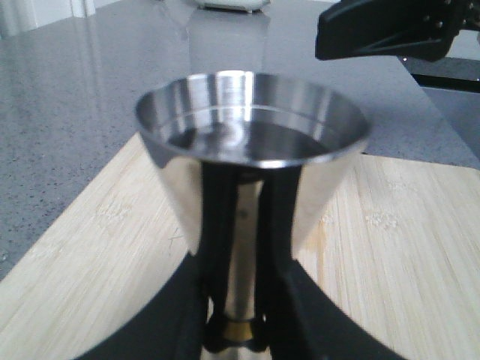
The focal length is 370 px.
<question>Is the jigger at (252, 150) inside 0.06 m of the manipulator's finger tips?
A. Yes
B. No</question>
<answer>A</answer>
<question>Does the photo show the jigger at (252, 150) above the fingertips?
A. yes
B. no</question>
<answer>A</answer>
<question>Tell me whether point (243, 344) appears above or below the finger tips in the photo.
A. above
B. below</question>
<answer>B</answer>
